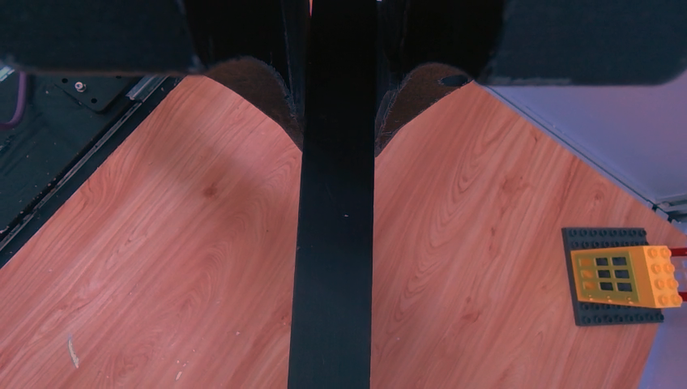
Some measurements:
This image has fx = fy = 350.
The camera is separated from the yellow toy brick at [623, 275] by 39.6 centimetres.
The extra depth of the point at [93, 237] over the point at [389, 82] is 30.3 centimetres.
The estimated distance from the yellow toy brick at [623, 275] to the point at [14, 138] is 70.0 centimetres.
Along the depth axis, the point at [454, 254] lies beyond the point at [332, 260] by 36.0 centimetres.
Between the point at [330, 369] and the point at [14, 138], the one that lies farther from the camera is the point at [14, 138].
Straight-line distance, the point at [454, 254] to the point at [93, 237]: 42.1 centimetres.
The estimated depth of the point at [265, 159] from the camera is 42.9 centimetres.
